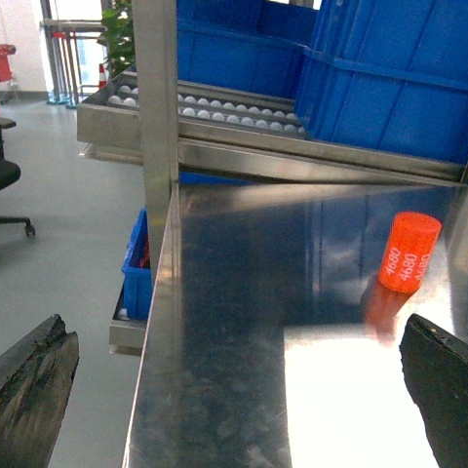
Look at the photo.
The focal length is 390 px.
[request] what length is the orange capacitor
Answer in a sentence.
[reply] The actual length of the orange capacitor is close to 9.2 cm.
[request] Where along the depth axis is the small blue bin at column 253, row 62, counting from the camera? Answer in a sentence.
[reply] The estimated depth of the small blue bin at column 253, row 62 from the camera is 114.9 cm.
